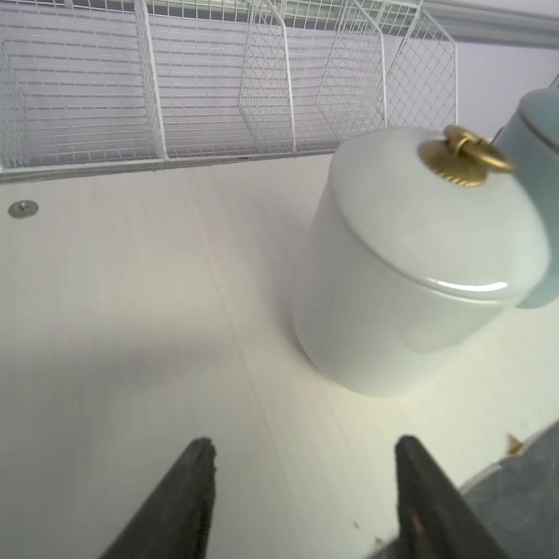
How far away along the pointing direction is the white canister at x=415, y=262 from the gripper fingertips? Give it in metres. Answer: about 0.022 m
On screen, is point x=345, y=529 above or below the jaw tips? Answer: below
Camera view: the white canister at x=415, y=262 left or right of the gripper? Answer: right
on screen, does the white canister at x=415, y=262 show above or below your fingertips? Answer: above
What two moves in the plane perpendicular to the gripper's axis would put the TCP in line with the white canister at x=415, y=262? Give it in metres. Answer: 0.032 m to the right; 0.044 m up
